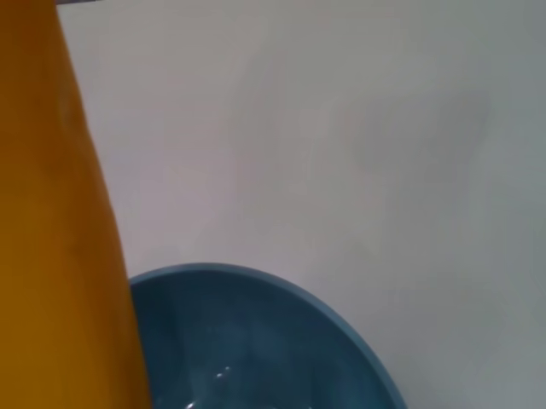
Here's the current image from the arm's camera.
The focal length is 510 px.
How much further away from here is the spot at x=357, y=18 than the spot at x=503, y=216? A rough figure will do.
Answer:
10 centimeters
Please tell me the depth of the spot at x=82, y=49 as seen from the camera. A rough figure will do.
Answer:
50 centimeters
Compute the depth of the spot at x=388, y=225 in camera coordinates. A rough figure will do.
Answer:
32 centimeters
Does the camera see the spot at x=254, y=230 from a shorter distance than the spot at x=388, y=313? Answer yes or no.
Answer:
no
